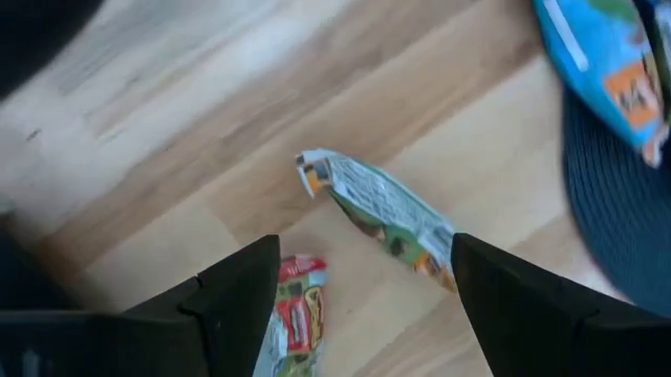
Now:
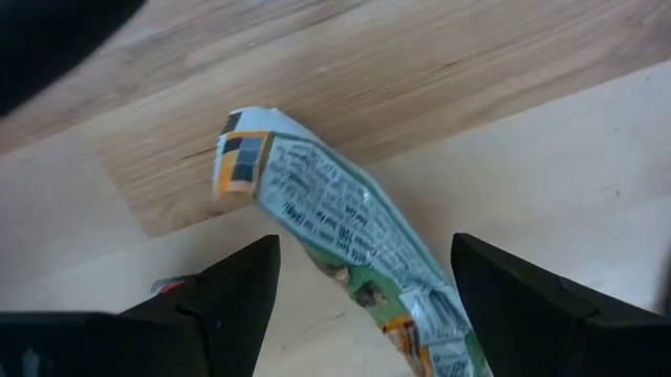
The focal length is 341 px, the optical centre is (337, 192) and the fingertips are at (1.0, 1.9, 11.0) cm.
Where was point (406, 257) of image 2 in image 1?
[413, 212]
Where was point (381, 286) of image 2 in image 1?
[404, 237]
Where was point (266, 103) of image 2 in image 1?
[311, 147]
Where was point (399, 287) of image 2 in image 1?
[415, 234]
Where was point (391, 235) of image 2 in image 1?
[402, 201]
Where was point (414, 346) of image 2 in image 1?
[437, 268]
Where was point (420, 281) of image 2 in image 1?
[426, 224]
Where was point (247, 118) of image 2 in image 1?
[308, 156]
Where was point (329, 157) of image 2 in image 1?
[358, 163]
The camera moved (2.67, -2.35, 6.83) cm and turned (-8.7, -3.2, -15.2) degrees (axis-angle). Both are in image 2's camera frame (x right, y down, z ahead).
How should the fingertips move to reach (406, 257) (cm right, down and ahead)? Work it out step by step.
Match in image 1: (413, 212)
Lens distortion: small
With the camera's turn undone = (413, 212) rotated by (8.7, 3.2, 15.2) degrees = (432, 183)
Shift in y = 183 − 257 = -74 px
Pixels from centre = 183 − 192 = -9 px
Depth = (focal length × move down − pixels from centre × move ahead) / shift = (341 × (-2.35) − (-9) × 6.83) / (-74) = (-801.35 − (-61.47)) / (-74) = -739.88 / (-74) = 10.0 cm
Right of the camera = (x − centre x) × depth / focal length = (406 − 337) × 10.0 / 341 = 2.0 cm
Down from the camera = (y − centre y) × depth / focal length = (257 − 192) × 10.0 / 341 = 1.9 cm
From the fingertips = (right, down, depth) − fingertips = (2.0, 1.9, 10.0) − (1.0, 1.9, 11.0) = (1.0, 0.0, -1.0) cm
Would the fingertips close on that exact spot? yes
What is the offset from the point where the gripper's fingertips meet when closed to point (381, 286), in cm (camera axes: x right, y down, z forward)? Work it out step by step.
Match in image 1: (404, 237)
Lens distortion: small
With the camera's turn undone = (404, 237) rotated by (8.7, 3.2, 15.2) degrees = (415, 204)
Shift in y = 204 − 286 = -82 px
Pixels from centre = 204 − 192 = 12 px
Depth = (focal length × move down − pixels from centre × move ahead) / shift = (341 × (-2.35) − 12 × 6.83) / (-82) = (-801.35 − 81.96) / (-82) = -883.31 / (-82) = 10.8 cm
Right of the camera = (x − centre x) × depth / focal length = (381 − 337) × 10.8 / 341 = 1.4 cm
Down from the camera = (y − centre y) × depth / focal length = (286 − 192) × 10.8 / 341 = 3.0 cm
From the fingertips = (right, down, depth) − fingertips = (1.4, 3.0, 10.8) − (1.0, 1.9, 11.0) = (0.4, 1.1, -0.2) cm
Would the fingertips close on that exact spot? yes
